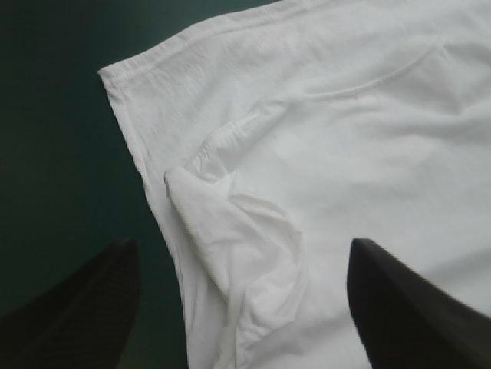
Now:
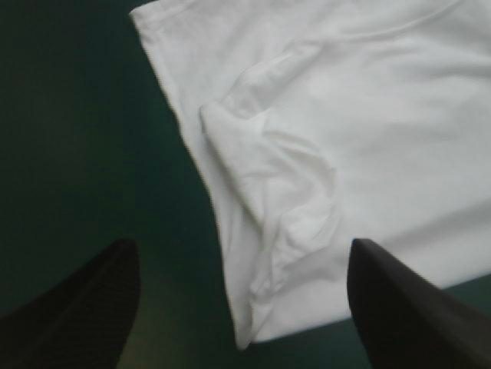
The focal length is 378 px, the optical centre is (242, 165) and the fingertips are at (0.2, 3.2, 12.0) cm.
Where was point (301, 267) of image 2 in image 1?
[266, 344]
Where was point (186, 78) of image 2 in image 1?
[153, 138]
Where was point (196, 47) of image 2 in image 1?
[165, 106]
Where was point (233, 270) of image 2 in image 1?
[196, 348]
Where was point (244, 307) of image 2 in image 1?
out of view
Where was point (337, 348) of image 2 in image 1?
out of view
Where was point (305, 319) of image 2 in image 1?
out of view
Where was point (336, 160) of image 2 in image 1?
[302, 223]
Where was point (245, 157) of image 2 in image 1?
[211, 224]
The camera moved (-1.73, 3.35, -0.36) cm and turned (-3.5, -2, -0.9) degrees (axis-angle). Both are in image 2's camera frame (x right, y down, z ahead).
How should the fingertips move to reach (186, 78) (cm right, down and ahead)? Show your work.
In image 1: (153, 138)
Lens distortion: small
Without the rotation = (153, 138) rotated by (3.5, 2, 0.9) degrees = (167, 114)
Parallax in y = 114 - 78 = 36 px
Pixels from centre = 114 - 165 = -51 px
Depth = (focal length * move down - pixels from centre * move ahead) / parallax = (378 * 3.35 - (-51) * (-0.36)) / 36 = (1266.3 - 18.36) / 36 = 1247.94 / 36 = 34.7 cm
Right of the camera = (x - centre x) * depth / focal length = (186 - 242) * 34.7 / 378 = -5.1 cm
Down from the camera = (y - centre y) * depth / focal length = (78 - 165) * 34.7 / 378 = -8.0 cm
Offset = (right, down, depth) - fingertips = (-5.1, -8.0, 34.7) - (0.2, 3.2, 12.0) = (-5.3, -11.2, 22.7) cm
Between the fingers? no
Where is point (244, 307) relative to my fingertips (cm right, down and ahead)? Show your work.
In image 1: out of view, so can't triangulate
Depth ~ 29.9 cm
Right of the camera = (x - centre x) * depth / focal length = (244 - 242) * 29.9 / 378 = 0.2 cm
Down from the camera = (y - centre y) * depth / focal length = (307 - 165) * 29.9 / 378 = 11.2 cm
Offset = (right, down, depth) - fingertips = (0.2, 11.2, 29.9) - (0.2, 3.2, 12.0) = (0.0, 8.0, 17.9) cm
Between the fingers? no
